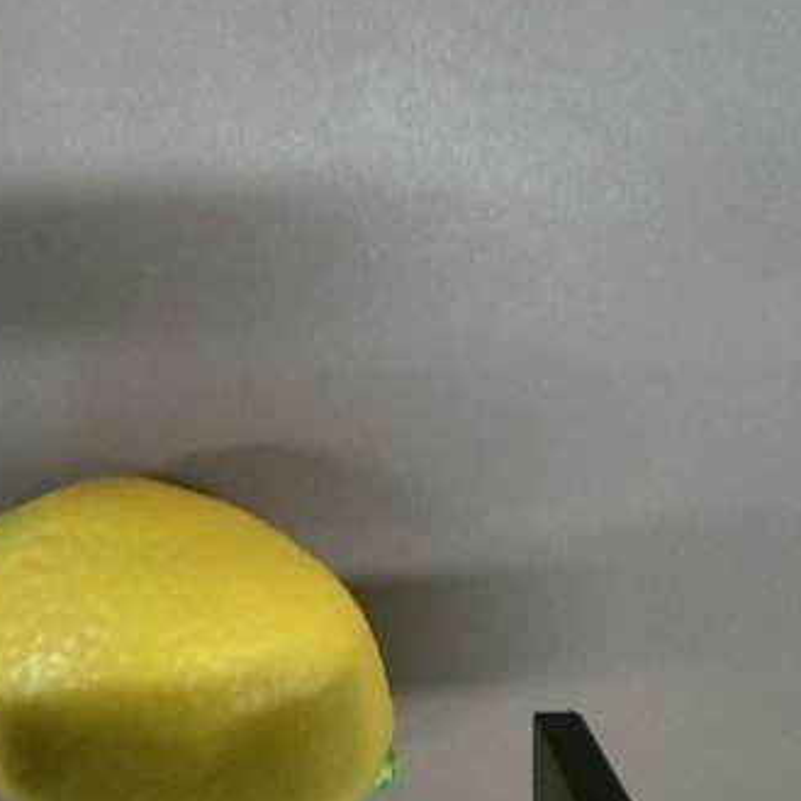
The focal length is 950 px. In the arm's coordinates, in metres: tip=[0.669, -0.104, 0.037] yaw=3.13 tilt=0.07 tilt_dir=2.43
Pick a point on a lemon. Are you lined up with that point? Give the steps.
Lemon: pixel (166, 680)
Where the gripper would land: (258, 726)
Error right in the image ≈ -0.014 m
Error up in the image ≈ 0.015 m
Image right, in the arm's axes = (cos(yaw), sin(yaw)) = (cos(3.13), sin(3.13)) = (-1.000, 0.012)
Image up, in the arm's axes = (-sin(yaw), cos(yaw)) = (-0.012, -1.000)
Move = error right × image right + error up × image up = -0.014 × (-1.000, 0.012) + 0.015 × (-0.012, -1.000) = (0.014, -0.015) m
Target = tip + move = (0.669, -0.104) + (0.014, -0.015) = (0.683, -0.119) m
Distance to move = √(0.014² + (-0.015)²) = 0.021 m
Lined up (within 0.02 m)? 0.021 ≥ 0.02, so no
